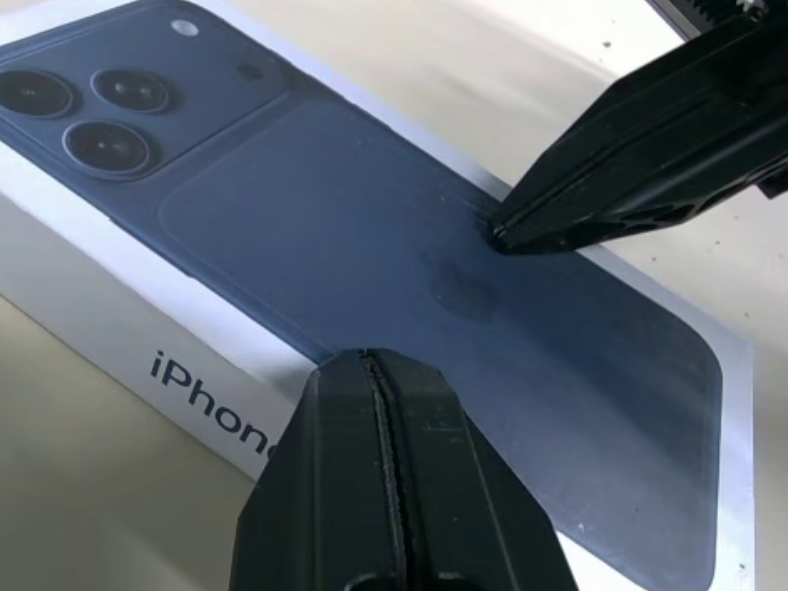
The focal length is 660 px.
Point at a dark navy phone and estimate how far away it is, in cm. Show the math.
Position in the image: (228, 159)
Edges: (49, 32), (717, 491)
Span in the image = √((717 - 49)² + (491 - 32)²) = 810 px
Physical span ≈ 16.8 cm
Distance from the camera = focal length · physical span / span in the image = 660 · 16.8 / 810 = 13.7 cm
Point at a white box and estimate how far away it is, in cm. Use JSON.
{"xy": [46, 248], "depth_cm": 11.9}
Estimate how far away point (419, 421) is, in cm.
7.2
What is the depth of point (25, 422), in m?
0.120
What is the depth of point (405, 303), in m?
0.126
